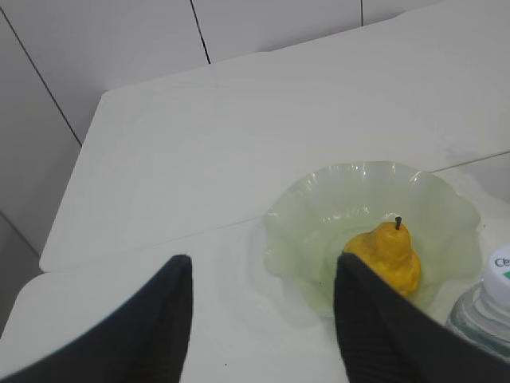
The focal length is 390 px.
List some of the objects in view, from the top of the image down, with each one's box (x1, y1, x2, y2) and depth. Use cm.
- pale green bowl: [265, 162, 482, 317], 47.5 cm
- yellow pear: [343, 217, 421, 296], 35.0 cm
- clear jar with white lid: [446, 245, 510, 362], 22.6 cm

